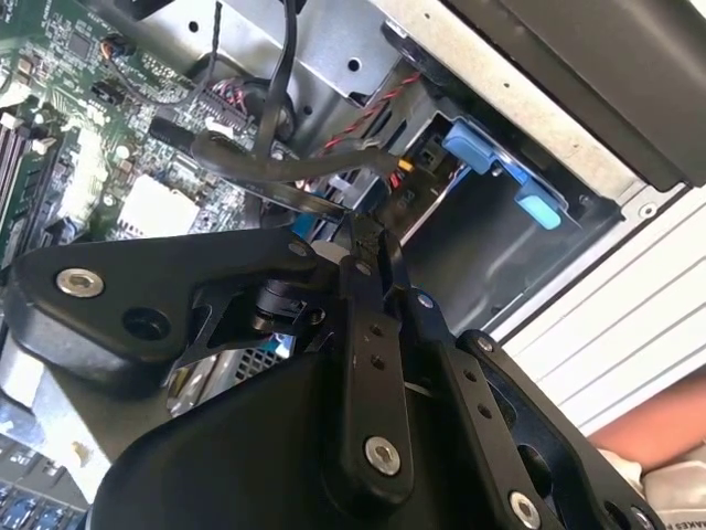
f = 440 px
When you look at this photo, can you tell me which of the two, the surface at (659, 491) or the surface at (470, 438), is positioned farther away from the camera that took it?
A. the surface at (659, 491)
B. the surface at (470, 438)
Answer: A. the surface at (659, 491)
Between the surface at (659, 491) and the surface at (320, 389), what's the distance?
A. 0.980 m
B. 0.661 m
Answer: B. 0.661 m
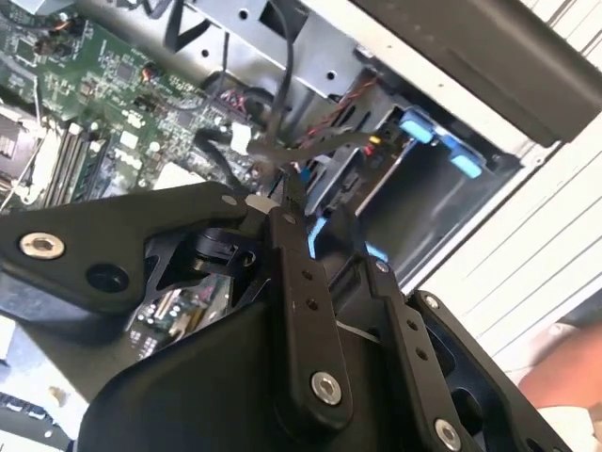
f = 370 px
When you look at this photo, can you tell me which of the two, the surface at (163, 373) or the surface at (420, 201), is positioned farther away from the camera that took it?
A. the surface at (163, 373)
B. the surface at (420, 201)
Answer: B. the surface at (420, 201)
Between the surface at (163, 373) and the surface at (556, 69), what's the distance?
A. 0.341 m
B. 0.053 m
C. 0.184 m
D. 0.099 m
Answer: C. 0.184 m
